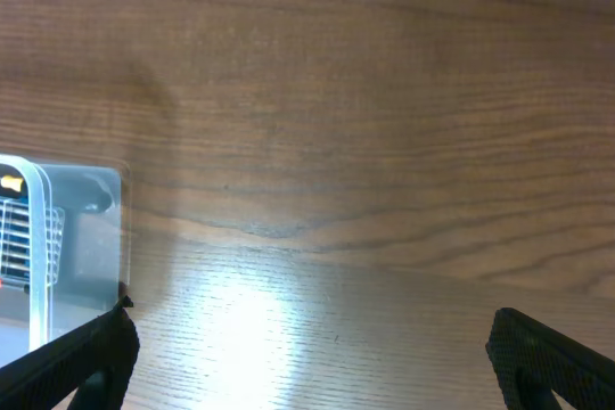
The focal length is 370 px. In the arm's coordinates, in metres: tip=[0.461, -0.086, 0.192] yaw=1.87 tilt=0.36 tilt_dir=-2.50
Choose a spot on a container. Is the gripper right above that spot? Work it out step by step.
Container: pixel (35, 275)
Going straight down, the gripper lands at: (342, 223)
Offset right in the image ~ -0.184 m
Offset up in the image ~ -0.024 m
Image right, in the arm's axes = (cos(yaw), sin(yaw)) = (cos(1.87), sin(1.87)) = (-0.295, 0.956)
Image up, in the arm's axes = (-sin(yaw), cos(yaw)) = (-0.956, -0.295)
Move = offset right * image right + offset up * image up = -0.184 * (-0.295, 0.956) + (-0.024) * (-0.956, -0.295) = (0.077, -0.169) m
Target = tip + move = (0.461, -0.086) + (0.077, -0.169) = (0.538, -0.255) m
Distance to move = sqrt(0.077**2 + (-0.169)**2) = 0.186 m
Lined up (within 0.02 m)? 0.186 >= 0.02, so no
